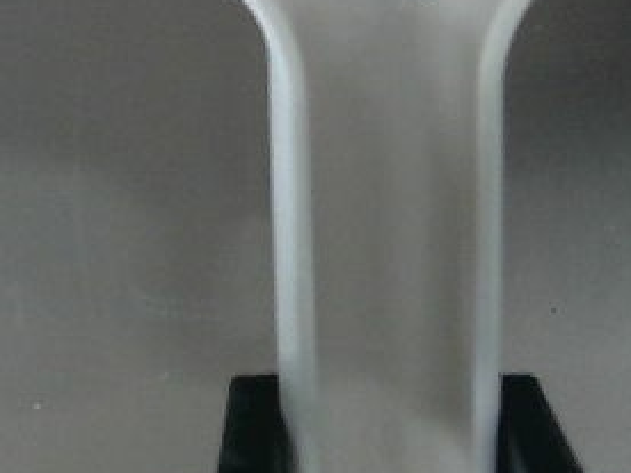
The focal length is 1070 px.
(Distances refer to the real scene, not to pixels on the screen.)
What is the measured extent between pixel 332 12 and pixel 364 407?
0.186 ft

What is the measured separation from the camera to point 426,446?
15.7 cm

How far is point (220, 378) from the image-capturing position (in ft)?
0.766

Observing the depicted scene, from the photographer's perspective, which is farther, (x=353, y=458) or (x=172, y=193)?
(x=172, y=193)

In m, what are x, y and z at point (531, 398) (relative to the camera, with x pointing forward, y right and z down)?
(0.146, 0.029, 0.022)

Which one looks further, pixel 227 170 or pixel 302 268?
pixel 227 170

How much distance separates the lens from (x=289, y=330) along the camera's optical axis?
0.150 meters

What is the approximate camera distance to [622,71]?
0.691ft

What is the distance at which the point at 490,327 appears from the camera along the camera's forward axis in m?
0.148

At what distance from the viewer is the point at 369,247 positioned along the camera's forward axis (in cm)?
15.2

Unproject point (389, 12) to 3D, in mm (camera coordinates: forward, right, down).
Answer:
(150, 10, -32)

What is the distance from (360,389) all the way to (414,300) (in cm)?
1.5

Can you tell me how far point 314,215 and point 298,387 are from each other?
0.078ft

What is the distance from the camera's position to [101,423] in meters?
0.236

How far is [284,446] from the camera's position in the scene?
143 millimetres

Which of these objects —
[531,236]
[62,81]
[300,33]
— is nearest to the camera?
[300,33]

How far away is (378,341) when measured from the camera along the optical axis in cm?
15.5

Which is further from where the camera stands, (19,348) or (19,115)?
(19,348)

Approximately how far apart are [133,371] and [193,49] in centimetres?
7.2

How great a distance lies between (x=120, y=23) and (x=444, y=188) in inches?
3.21

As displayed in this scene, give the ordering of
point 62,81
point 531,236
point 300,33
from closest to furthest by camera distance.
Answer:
1. point 300,33
2. point 62,81
3. point 531,236

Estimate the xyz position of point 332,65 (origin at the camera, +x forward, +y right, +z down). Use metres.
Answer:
(0.147, 0.002, -0.024)
